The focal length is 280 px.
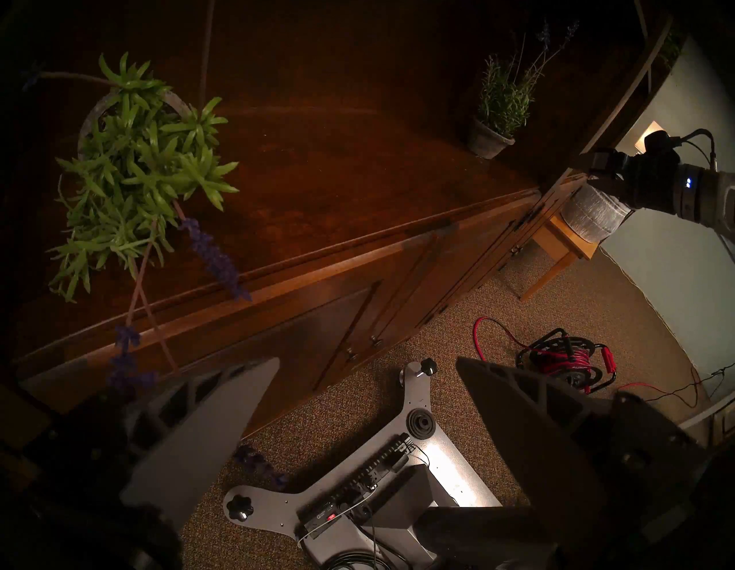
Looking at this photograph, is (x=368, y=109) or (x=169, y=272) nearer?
(x=169, y=272)

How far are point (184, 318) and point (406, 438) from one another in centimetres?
81.1

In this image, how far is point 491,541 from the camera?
39.2cm

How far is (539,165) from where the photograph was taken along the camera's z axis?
1.881 feet

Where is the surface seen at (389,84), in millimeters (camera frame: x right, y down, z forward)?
(42, -378, 483)

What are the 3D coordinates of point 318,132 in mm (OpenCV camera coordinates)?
(-70, -223, 387)

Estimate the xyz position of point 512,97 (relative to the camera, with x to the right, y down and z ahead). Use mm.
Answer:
(255, -331, 435)

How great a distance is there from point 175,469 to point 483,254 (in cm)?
71.1

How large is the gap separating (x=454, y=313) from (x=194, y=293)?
1.27m

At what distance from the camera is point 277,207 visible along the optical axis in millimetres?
268

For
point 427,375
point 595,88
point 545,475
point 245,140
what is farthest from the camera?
point 427,375

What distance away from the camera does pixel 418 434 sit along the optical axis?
845 mm

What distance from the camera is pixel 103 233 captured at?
0.13 m

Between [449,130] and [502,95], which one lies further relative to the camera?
[449,130]

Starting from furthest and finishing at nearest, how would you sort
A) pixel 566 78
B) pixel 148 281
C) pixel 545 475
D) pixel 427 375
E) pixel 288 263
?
pixel 427 375 > pixel 566 78 > pixel 288 263 > pixel 148 281 > pixel 545 475

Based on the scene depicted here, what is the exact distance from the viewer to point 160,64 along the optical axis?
0.25 metres

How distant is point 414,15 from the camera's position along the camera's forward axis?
1.276ft

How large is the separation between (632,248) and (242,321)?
3.52 meters

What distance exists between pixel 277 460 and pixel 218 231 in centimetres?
77.6

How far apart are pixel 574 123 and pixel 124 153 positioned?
71.4 cm

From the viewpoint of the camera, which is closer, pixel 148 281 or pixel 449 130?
pixel 148 281

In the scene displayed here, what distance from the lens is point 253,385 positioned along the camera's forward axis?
9.4cm

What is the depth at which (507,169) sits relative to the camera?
0.56 metres
